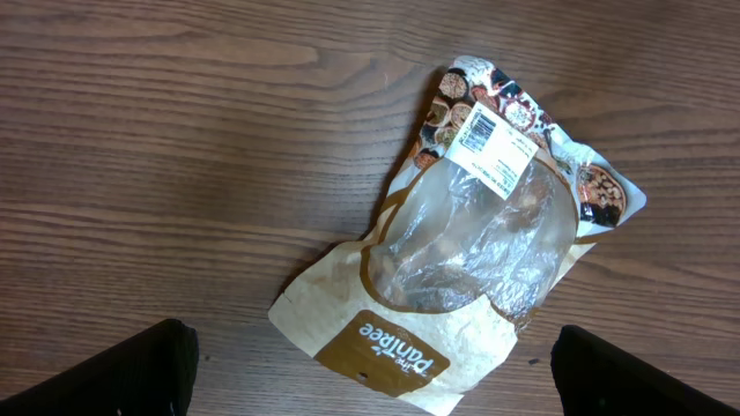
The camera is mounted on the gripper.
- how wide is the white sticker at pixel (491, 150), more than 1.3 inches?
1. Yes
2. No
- 1. Yes
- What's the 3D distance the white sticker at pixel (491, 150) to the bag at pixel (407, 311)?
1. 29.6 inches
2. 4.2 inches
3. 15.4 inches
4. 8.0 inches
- 2. 4.2 inches
